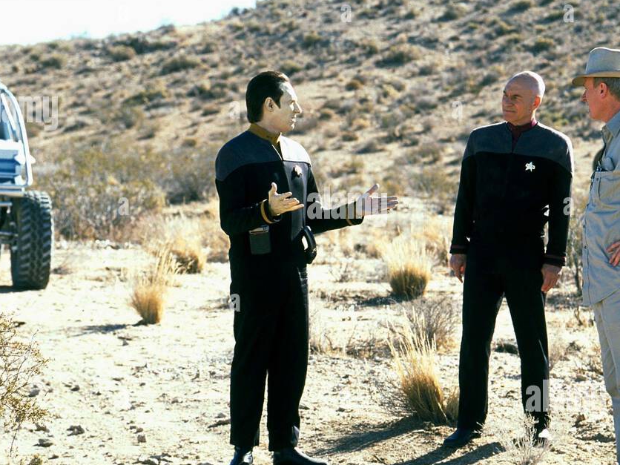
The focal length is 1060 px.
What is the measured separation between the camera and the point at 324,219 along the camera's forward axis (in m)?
5.94

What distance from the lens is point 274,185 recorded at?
5203 millimetres

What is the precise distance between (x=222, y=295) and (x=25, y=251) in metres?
2.25

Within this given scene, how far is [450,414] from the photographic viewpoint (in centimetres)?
677

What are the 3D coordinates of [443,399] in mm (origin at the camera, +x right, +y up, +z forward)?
(860, -1072, 6789)

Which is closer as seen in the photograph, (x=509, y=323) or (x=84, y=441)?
(x=84, y=441)

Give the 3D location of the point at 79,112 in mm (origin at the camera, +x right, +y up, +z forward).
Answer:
(-8434, 4403, 39296)

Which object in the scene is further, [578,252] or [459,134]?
[459,134]

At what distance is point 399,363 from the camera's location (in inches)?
275

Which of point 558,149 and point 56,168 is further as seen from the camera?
point 56,168

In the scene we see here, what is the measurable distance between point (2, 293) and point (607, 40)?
29222mm

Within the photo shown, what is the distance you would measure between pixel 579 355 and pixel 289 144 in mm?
4180

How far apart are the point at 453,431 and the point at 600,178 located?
2.33m

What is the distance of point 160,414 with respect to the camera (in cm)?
729

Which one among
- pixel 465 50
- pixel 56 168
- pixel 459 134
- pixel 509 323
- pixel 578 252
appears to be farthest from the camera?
pixel 465 50

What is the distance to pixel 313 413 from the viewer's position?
7216 millimetres

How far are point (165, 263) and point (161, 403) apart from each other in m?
3.95

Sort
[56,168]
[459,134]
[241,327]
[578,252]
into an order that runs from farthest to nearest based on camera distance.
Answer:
[459,134], [56,168], [578,252], [241,327]

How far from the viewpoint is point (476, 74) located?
36309 millimetres

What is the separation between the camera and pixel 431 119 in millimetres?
33076

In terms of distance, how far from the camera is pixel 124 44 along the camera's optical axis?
4742 cm

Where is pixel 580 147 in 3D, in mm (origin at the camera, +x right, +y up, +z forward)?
(7284, 2280, 28409)

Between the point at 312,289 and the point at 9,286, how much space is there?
11.7 feet
